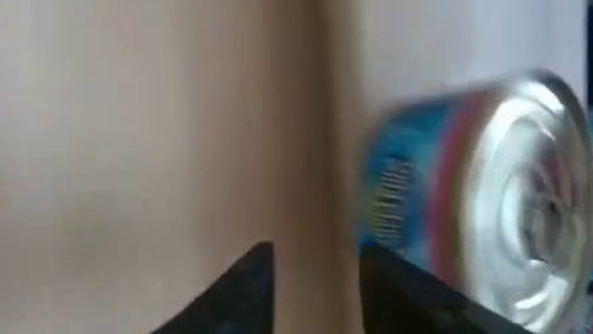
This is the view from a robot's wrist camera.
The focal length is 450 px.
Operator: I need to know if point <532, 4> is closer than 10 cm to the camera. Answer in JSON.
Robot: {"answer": false}
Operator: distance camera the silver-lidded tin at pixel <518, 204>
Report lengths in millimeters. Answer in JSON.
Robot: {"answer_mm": 134}
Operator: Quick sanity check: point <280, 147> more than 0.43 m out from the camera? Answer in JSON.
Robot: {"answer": false}
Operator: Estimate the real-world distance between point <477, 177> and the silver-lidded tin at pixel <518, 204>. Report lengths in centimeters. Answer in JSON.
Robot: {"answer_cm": 2.2}
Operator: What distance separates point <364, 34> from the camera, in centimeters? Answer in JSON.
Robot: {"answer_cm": 15.5}
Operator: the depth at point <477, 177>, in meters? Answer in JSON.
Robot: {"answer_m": 0.121}
